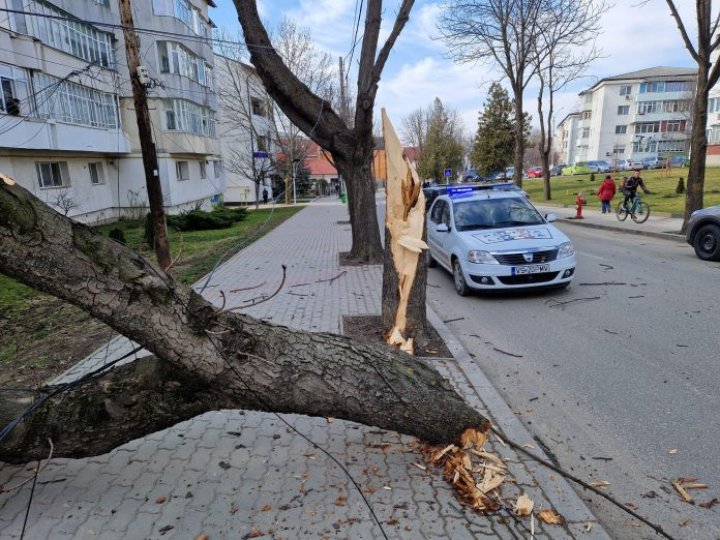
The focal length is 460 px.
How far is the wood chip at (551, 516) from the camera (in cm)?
259.2
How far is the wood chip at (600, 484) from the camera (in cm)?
295.5
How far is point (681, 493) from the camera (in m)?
2.831
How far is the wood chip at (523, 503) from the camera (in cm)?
266.1
